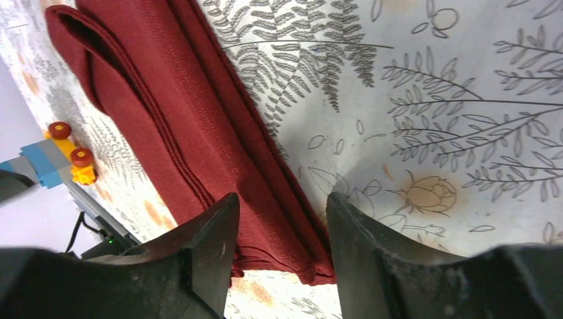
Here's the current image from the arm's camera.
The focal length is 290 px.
Could you tell me how far apart the spot at pixel (x=97, y=96) and the spot at pixel (x=437, y=166) really are, in m? Reply in plain English.
Answer:
I get 0.286 m.
Depth to the spot at pixel (x=260, y=91), please. Use m. Reply in plain English.
Answer:
0.151 m.
Depth reading at the spot at pixel (x=469, y=60), in m? Reply in plain English.
Answer:
Approximately 0.089 m.
Is the spot at pixel (x=409, y=249) less than 0.04 m out from the lens?
Answer:
No
In three-dimensional space, how far apart are the spot at pixel (x=469, y=60) and the spot at pixel (x=64, y=80), in m? Reply in plain English.
Answer:
roughly 0.440 m
Which one is farther, camera-wise: the spot at pixel (x=97, y=96) or the spot at pixel (x=64, y=80)? Reply in plain English.
Answer:
The spot at pixel (x=64, y=80) is more distant.
